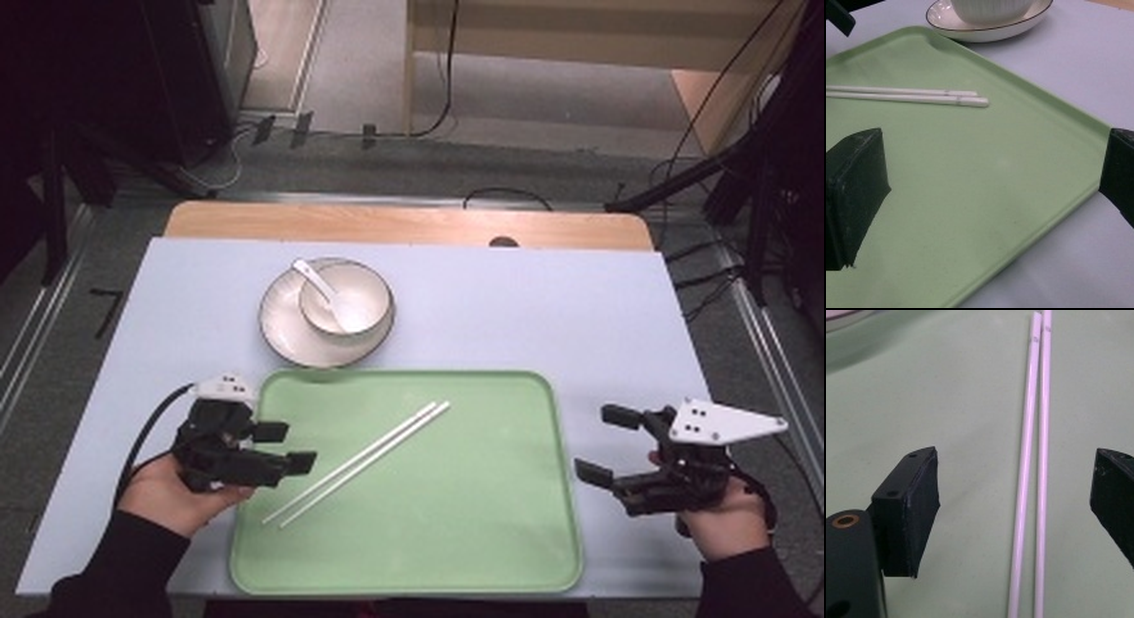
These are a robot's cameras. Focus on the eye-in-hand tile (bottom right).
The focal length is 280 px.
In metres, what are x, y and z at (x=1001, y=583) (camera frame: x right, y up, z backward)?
(0.011, -0.063, -0.147)

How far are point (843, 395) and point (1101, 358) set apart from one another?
21.0 centimetres

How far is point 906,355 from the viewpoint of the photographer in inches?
7.06

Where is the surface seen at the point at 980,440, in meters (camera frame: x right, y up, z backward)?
(0.001, 0.015, -0.174)

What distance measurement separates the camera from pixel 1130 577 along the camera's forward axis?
0.563 feet

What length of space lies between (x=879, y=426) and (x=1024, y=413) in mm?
95

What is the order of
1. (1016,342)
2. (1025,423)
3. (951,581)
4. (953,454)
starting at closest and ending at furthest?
(951,581) → (953,454) → (1025,423) → (1016,342)

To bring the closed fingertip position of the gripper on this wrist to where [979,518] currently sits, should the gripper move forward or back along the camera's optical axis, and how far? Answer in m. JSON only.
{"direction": "forward", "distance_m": 0.045}

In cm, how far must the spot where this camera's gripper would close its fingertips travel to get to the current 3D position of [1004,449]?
6.8

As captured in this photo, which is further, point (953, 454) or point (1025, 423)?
point (1025, 423)

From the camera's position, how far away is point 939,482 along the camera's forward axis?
15.7 centimetres

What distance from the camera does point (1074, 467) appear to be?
19.0 centimetres

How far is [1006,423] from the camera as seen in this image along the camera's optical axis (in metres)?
0.185

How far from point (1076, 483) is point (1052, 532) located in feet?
0.132

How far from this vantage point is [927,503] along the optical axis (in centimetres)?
9.1

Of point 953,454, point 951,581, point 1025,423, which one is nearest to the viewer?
point 951,581

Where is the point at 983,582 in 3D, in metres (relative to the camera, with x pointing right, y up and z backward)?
(0.002, -0.062, -0.144)

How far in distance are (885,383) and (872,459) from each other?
4.9 cm

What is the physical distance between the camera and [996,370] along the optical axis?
0.199 meters

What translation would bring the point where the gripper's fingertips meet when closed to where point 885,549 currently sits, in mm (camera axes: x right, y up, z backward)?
(-38, -20, 38)

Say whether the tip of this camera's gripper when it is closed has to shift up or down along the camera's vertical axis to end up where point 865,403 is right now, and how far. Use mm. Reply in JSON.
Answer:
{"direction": "up", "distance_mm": 37}

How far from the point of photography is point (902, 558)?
7.4 centimetres

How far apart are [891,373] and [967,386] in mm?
48

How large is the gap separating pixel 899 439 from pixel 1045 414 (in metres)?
0.103

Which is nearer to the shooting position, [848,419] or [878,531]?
[878,531]

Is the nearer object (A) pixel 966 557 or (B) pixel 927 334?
(A) pixel 966 557

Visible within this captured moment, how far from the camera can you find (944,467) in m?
0.161
